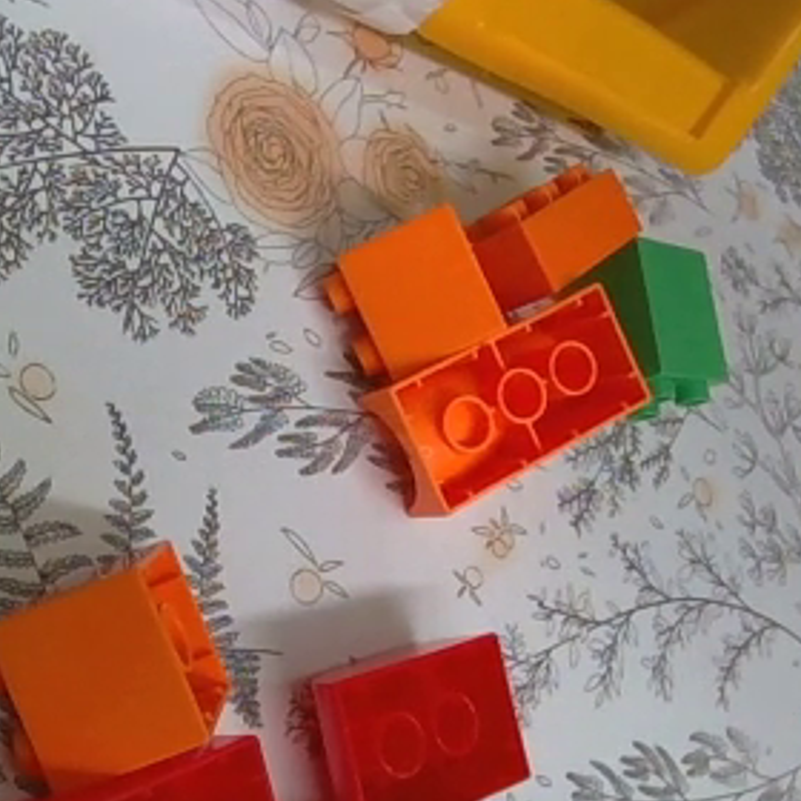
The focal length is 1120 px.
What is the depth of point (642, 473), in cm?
32.5
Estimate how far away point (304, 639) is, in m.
0.239
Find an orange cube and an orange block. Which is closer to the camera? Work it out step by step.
Orange cube: at (410, 293), depth ≈ 25.2 cm
Orange block: at (107, 667), depth ≈ 18.4 cm
Compare the depths: 18.4 < 25.2
Closer: orange block
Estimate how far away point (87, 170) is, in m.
0.233
